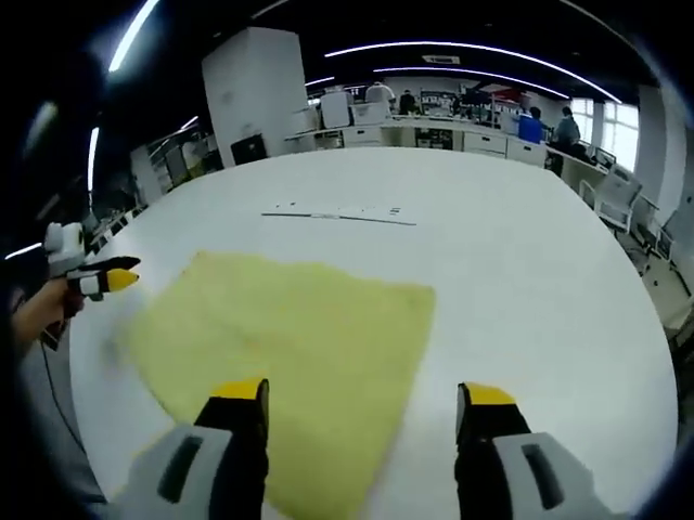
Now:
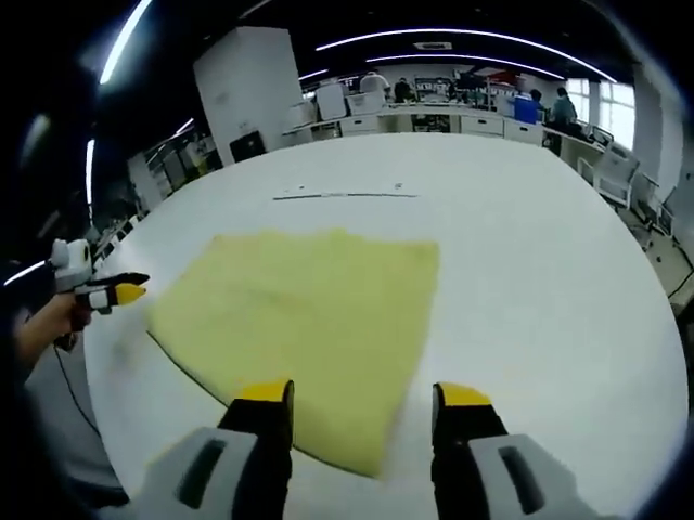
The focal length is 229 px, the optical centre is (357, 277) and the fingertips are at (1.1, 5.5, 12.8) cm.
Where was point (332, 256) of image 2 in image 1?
[315, 294]
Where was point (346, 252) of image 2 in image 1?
[330, 291]
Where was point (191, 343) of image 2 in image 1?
[165, 372]
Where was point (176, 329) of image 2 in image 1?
[153, 352]
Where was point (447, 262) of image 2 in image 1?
[443, 301]
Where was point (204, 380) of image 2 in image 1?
[176, 414]
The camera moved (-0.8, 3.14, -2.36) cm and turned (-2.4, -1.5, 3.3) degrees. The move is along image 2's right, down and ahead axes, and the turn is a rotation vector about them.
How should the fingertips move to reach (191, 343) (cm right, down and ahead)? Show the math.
Same point in image 1: (165, 372)
Lens distortion: too large to triangulate
Depth ≈ 19.4 cm
Right of the camera ≈ -18.1 cm
Down from the camera ≈ 7.2 cm
Offset = (right, down, depth) - fingertips = (-18.1, 7.2, 19.4) - (1.1, 5.5, 12.8) = (-19.2, 1.7, 6.6) cm
Would the fingertips close on that exact spot? no
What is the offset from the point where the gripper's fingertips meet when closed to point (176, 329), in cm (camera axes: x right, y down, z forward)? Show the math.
Same point in image 1: (153, 352)
Lens distortion: too large to triangulate
Depth ≈ 21.3 cm
Right of the camera ≈ -22.5 cm
Down from the camera ≈ 6.5 cm
Offset = (right, down, depth) - fingertips = (-22.5, 6.5, 21.3) - (1.1, 5.5, 12.8) = (-23.6, 1.0, 8.5) cm
Would the fingertips close on that exact spot? no
